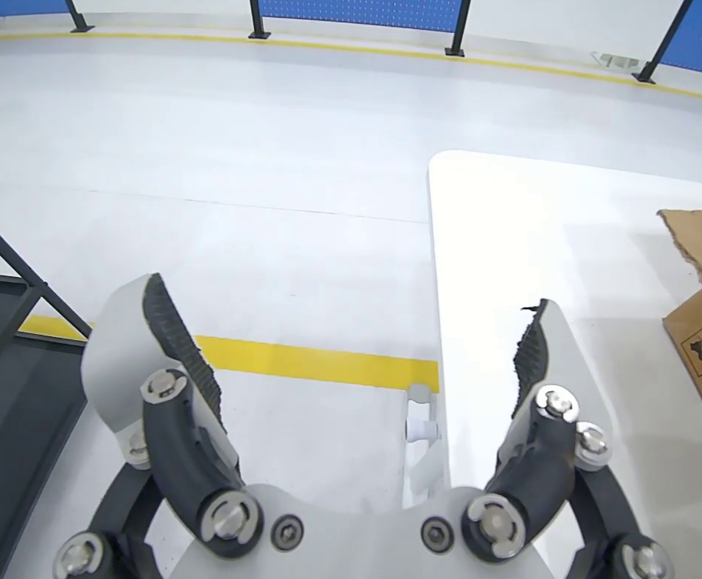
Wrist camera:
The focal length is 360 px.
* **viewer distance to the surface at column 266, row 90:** 1.93 m
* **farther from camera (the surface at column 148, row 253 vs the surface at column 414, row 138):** the surface at column 414, row 138
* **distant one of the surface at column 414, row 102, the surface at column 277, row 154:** the surface at column 414, row 102
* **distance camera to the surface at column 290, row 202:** 1.41 m
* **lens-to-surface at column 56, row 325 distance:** 1.06 m
